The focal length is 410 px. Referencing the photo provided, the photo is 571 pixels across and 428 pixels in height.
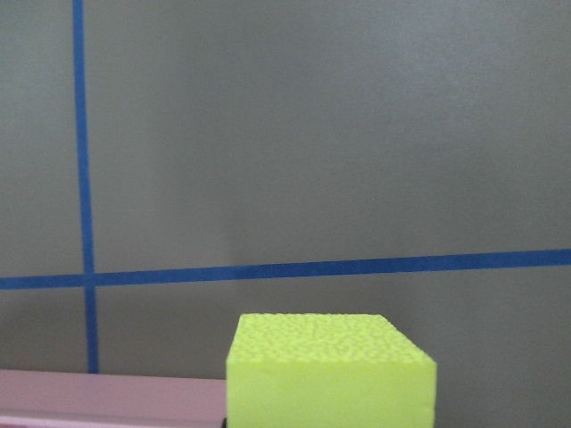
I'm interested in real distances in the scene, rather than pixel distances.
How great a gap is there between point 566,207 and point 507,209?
35 millimetres

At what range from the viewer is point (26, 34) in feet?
1.16

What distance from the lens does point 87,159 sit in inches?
13.09

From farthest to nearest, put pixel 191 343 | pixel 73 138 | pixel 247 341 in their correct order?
pixel 73 138, pixel 191 343, pixel 247 341

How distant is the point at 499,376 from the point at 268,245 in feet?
0.56

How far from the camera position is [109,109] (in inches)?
13.04

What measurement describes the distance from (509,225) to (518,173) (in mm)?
34

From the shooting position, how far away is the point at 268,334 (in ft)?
0.40

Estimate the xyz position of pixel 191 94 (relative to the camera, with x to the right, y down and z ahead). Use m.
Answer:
(-0.073, -0.091, 0.316)

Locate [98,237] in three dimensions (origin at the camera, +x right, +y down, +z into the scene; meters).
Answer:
(-0.148, 0.020, 0.326)

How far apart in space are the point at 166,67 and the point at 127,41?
0.04m

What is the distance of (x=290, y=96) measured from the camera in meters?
0.30

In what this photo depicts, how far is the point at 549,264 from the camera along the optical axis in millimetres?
257

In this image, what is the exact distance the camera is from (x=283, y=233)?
29.4 cm

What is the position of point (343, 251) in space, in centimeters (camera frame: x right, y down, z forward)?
(4.0, 2.7, 28.4)

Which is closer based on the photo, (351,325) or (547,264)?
(351,325)

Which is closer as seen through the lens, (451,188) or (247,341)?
(247,341)

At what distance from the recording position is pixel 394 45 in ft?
0.94

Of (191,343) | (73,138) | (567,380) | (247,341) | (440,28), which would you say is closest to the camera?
(247,341)

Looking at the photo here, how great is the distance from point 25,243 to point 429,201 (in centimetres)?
32.0

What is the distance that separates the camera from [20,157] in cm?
34.7

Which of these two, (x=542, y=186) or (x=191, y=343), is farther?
(x=191, y=343)

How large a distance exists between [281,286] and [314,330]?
0.17 meters
